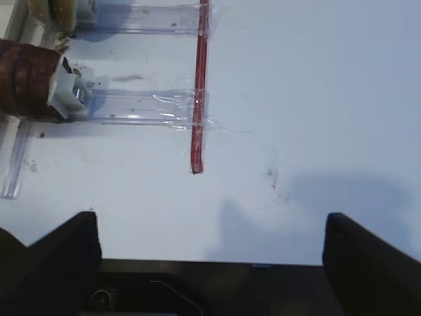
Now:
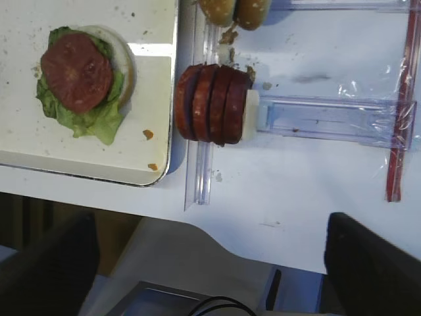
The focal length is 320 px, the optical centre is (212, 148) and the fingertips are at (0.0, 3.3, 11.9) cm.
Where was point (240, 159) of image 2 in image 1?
[59, 148]
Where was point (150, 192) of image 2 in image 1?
out of view
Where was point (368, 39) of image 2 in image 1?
[170, 53]
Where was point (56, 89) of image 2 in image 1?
out of view
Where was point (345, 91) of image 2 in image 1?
[155, 87]
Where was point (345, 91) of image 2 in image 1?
[154, 87]
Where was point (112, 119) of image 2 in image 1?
out of view
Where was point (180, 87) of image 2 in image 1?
out of view
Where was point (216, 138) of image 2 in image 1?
[23, 103]
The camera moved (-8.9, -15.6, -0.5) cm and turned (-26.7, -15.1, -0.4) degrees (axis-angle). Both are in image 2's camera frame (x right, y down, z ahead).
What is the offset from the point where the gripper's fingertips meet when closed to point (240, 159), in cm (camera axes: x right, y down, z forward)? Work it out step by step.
In image 1: (59, 148)
Lens distortion: small
Corrected for the turn = (59, 148) rotated by (26.7, 15.1, 0.4) degrees = (144, -7)
Shift in y = -7 - 159 = -166 px
Pixels from centre = -7 - 148 = -155 px
Depth = (focal length * move down - pixels from centre * move ahead) / shift = (320 * (-15.6) - (-155) * (-0.5)) / (-166) = (-4992 - 77.5) / (-166) = -5069.5 / (-166) = 30.5 cm
Right of the camera = (x - centre x) * depth / focal length = (240 - 212) * 30.5 / 320 = 2.7 cm
Down from the camera = (y - centre y) * depth / focal length = (159 - 148) * 30.5 / 320 = 1.0 cm
From the fingertips = (right, down, depth) - fingertips = (2.7, 1.0, 30.5) - (0.0, 3.3, 11.9) = (2.7, -2.3, 18.6) cm
Between the fingers? no
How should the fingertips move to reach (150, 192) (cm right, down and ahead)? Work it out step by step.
In image 1: out of view, so can't triangulate
Depth ≈ 33.2 cm
Right of the camera = (x - centre x) * depth / focal length = (150 - 212) * 33.2 / 320 = -6.4 cm
Down from the camera = (y - centre y) * depth / focal length = (192 - 148) * 33.2 / 320 = 4.6 cm
From the fingertips = (right, down, depth) - fingertips = (-6.4, 4.6, 33.2) - (0.0, 3.3, 11.9) = (-6.4, 1.3, 21.3) cm
Between the fingers? no
